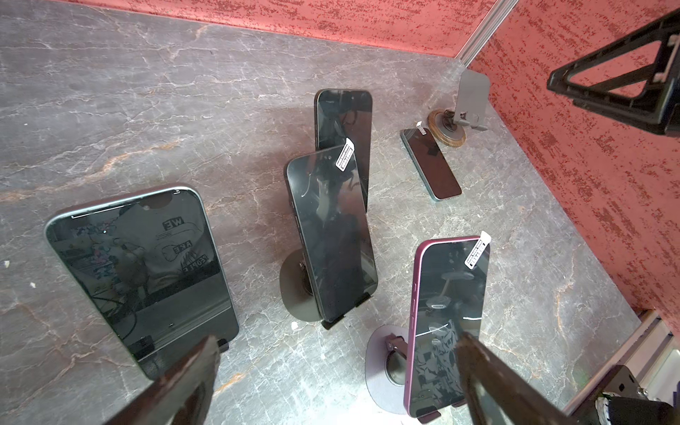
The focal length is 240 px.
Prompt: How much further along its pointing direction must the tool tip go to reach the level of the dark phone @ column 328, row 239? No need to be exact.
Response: 0.12m along the approach axis.

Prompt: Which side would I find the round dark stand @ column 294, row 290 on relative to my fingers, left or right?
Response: Easy: left.

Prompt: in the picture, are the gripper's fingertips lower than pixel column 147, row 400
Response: No.

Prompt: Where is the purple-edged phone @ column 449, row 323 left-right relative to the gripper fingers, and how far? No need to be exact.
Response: About 0.09m to the right.

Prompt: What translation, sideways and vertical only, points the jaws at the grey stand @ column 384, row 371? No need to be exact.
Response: That's 0.06m to the right and 0.19m down.

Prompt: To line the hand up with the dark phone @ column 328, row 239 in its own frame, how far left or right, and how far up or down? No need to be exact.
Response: The in-plane displacement from the gripper axis to the dark phone @ column 328, row 239 amounts to 0.01m to the left and 0.03m down.

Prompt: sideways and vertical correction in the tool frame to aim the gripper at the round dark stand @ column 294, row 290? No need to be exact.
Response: Move 0.05m to the left and 0.11m down.

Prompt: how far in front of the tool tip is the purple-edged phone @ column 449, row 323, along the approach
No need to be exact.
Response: Something like 0.08m.

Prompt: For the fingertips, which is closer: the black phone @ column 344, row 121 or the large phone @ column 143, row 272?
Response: It would be the large phone.

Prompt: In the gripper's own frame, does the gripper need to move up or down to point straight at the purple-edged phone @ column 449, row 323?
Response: Shift down.

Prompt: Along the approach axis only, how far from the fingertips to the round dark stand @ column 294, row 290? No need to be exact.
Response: 0.15m or so.

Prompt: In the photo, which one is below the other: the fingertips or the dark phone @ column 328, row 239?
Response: The fingertips appear below the dark phone @ column 328, row 239 in the photo.

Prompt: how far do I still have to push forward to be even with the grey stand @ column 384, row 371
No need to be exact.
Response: Estimated 0.11m.

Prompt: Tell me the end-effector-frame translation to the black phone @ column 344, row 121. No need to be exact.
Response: Move 0.01m to the right, 0.05m up and 0.21m forward.

